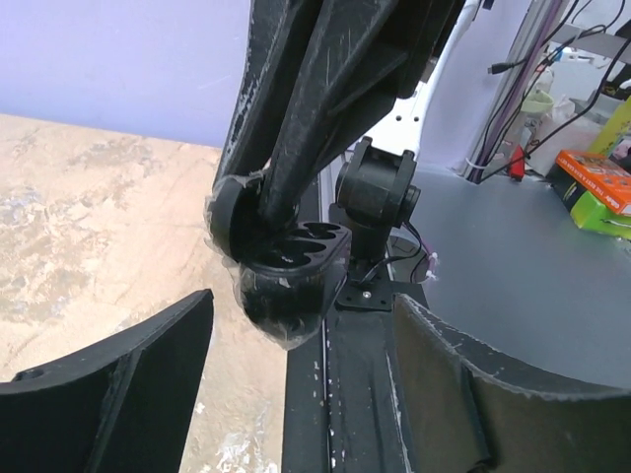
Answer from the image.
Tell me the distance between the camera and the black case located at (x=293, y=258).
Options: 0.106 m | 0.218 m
0.106 m

